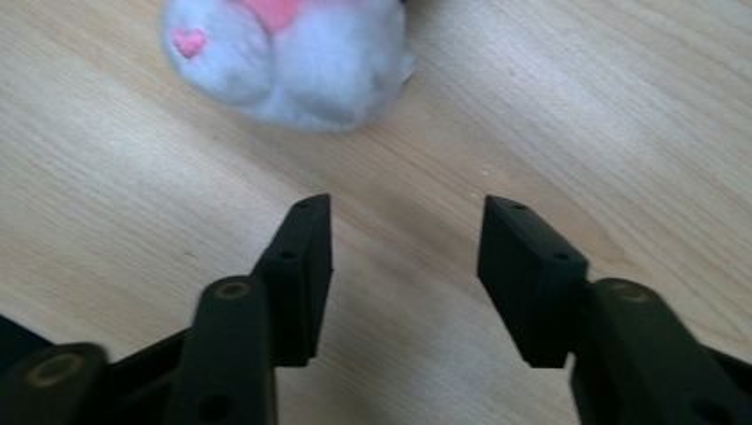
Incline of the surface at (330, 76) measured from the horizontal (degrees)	25
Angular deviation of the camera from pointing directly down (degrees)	7
